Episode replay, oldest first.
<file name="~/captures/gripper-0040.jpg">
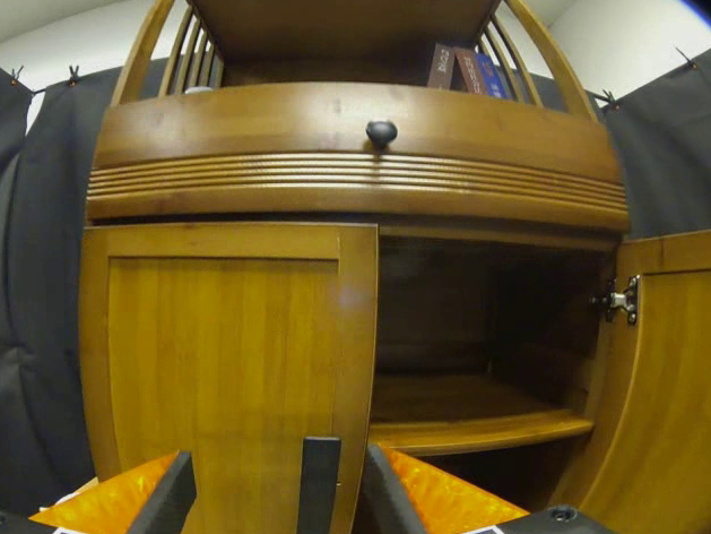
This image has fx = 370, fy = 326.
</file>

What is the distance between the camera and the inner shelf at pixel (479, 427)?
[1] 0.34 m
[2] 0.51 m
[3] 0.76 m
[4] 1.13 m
[1]
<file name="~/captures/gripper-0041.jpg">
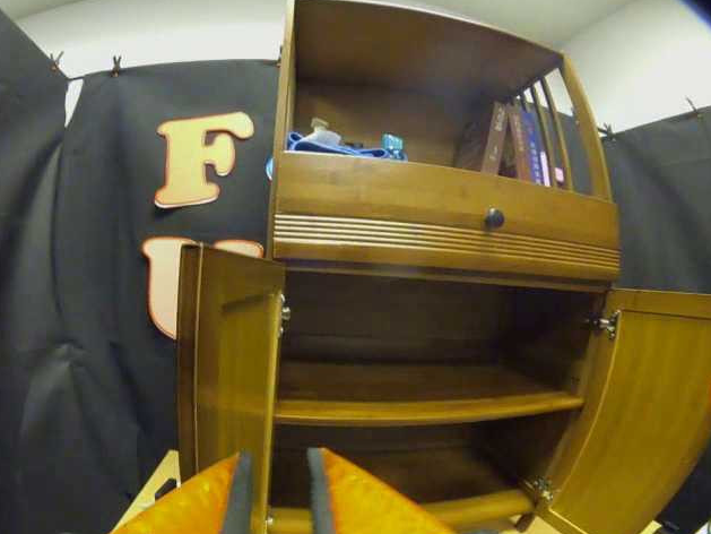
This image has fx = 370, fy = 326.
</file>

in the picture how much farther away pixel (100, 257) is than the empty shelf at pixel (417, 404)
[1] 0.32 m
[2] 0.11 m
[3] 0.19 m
[1]
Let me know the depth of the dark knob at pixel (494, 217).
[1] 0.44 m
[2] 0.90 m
[1]
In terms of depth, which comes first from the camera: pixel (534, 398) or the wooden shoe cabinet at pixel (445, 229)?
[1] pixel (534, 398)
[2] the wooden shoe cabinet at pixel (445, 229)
[2]
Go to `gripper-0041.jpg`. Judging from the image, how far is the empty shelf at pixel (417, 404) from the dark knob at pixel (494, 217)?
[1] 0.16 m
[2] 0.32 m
[2]
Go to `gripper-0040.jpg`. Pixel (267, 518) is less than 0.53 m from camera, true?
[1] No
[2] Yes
[2]
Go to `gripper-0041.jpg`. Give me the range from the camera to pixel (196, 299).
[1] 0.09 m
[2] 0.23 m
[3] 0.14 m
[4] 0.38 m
[3]
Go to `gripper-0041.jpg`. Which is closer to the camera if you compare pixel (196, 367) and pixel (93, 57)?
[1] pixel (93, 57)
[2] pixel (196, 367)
[2]
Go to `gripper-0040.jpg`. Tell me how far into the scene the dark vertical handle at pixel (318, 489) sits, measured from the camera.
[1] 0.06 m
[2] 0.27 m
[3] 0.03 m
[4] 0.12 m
[2]
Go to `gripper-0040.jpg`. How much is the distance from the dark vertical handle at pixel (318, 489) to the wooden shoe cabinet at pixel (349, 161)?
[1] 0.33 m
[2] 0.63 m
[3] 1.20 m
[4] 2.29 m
[1]
